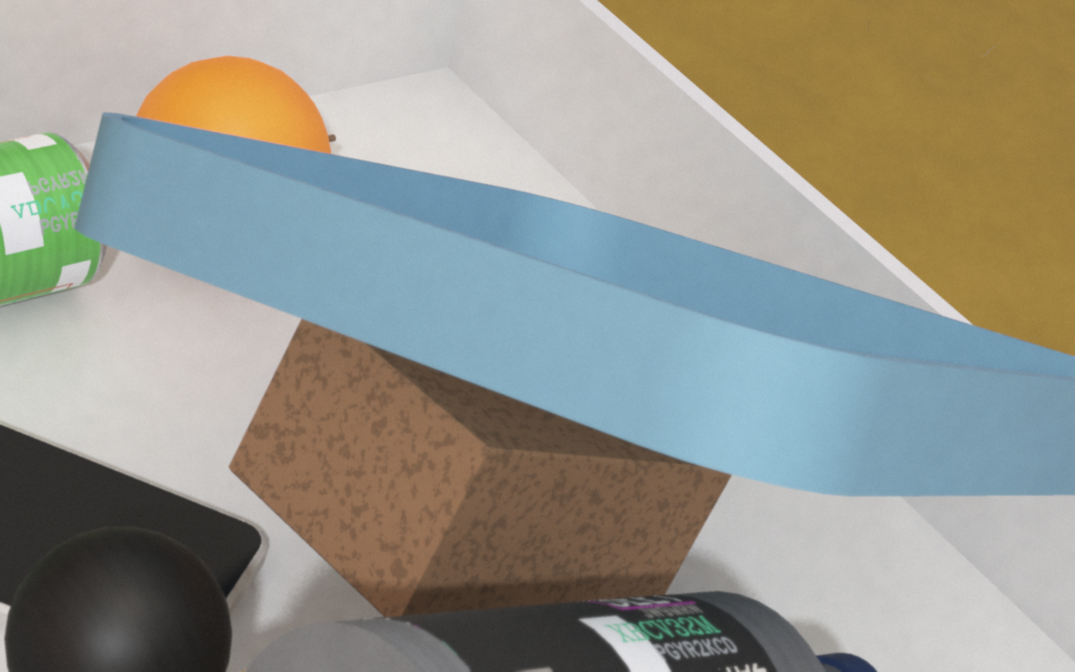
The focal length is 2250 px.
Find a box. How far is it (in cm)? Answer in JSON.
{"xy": [461, 486], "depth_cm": 54.9}
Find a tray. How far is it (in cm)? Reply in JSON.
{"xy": [594, 323], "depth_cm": 49.4}
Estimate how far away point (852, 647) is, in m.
0.723
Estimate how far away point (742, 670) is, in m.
0.532
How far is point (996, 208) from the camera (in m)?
0.955
